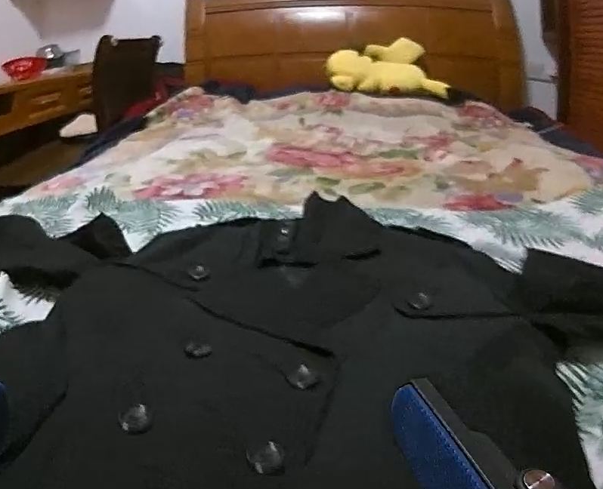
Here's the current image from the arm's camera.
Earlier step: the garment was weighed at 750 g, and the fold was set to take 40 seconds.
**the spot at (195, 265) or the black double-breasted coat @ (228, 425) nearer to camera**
black double-breasted coat @ (228, 425)

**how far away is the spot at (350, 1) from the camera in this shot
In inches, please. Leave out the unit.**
70.6

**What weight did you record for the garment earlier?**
750 g

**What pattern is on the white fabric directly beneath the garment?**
It has a pattern of green, fern-like or palm-like leaves.

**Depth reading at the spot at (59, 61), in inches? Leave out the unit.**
79.0

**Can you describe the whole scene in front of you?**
A black double-breasted coat is spread out on a bed with leaf-patterned and floral bedding. A yellow plush toy lies near the wooden headboard, and a desk with a red bowl-like item and a dark chair are off to the left. Blue-padded parts of what looks like a gripper show at the lower edges.

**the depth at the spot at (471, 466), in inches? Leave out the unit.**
3.2

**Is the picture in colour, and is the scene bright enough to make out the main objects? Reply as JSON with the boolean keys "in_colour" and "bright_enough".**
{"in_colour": true, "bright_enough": true}

